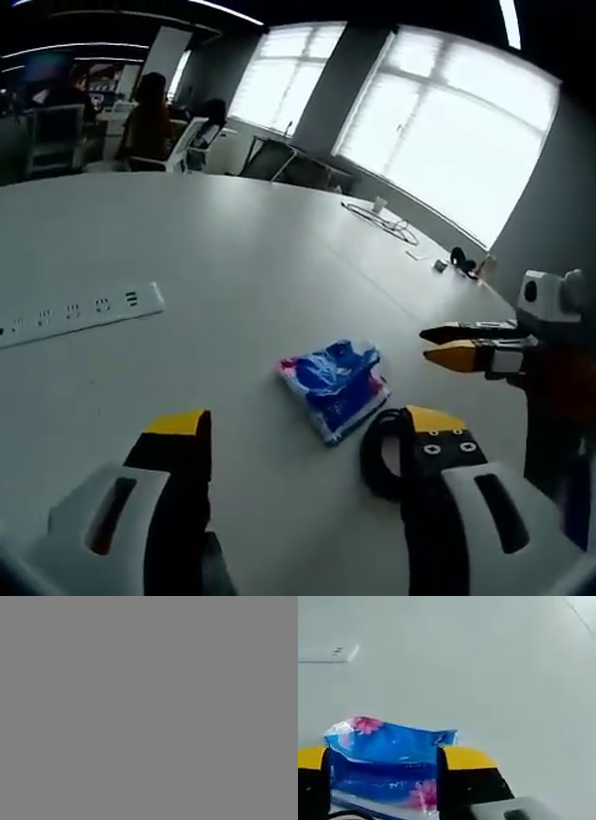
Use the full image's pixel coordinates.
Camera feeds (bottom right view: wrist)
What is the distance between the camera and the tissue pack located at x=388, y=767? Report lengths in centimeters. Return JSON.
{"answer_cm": 21.3}
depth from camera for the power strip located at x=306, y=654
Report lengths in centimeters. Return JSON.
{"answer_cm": 41.2}
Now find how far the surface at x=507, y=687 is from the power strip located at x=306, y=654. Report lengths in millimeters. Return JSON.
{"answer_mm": 392}
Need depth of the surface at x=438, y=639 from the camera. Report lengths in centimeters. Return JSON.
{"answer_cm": 40.3}
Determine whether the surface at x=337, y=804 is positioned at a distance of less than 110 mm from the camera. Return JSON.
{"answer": false}
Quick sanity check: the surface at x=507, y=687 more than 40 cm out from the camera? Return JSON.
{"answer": false}
